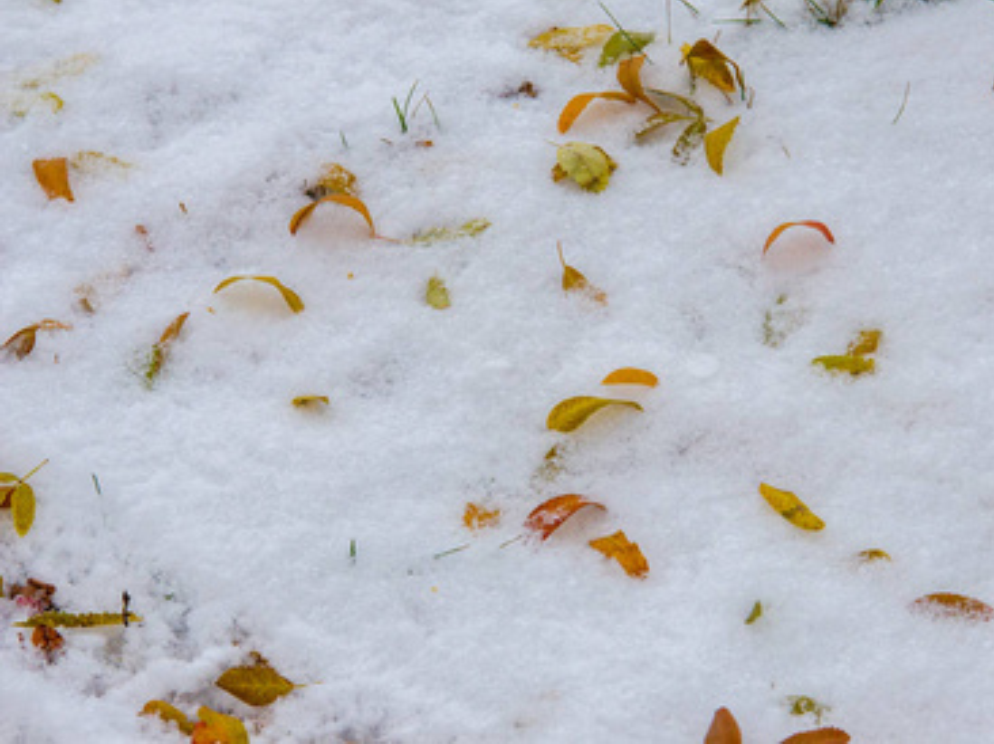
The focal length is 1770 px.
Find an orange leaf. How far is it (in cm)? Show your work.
Pixel: (954, 606)
Edge pixels: (911, 604), (992, 612)
Span in the image = sqrt((992 - 911)^2 + (612 - 604)^2) = 81 px
Real span: about 4.3 cm
Distance from the camera = focal length * real span / span in the image = 1770 * 4.3 / 81 = 94.0 cm
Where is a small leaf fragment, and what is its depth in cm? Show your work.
Pixel: (582, 411)
Edge pixels: (547, 422), (636, 403)
Span in the image = sqrt((636 - 547)^2 + (422 - 403)^2) = 91 px
Real span: about 5.2 cm
Distance from the camera = focal length * real span / span in the image = 1770 * 5.2 / 91 = 101.1 cm
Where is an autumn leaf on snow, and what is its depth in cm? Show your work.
Pixel: (558, 514)
Edge pixels: (528, 528), (601, 503)
Span in the image = sqrt((601 - 528)^2 + (528 - 503)^2) = 77 px
Real span: about 4.2 cm
Distance from the camera = focal length * real span / span in the image = 1770 * 4.2 / 77 = 96.5 cm
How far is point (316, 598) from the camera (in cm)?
95.0
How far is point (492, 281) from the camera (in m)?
1.091
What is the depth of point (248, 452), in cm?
100.5
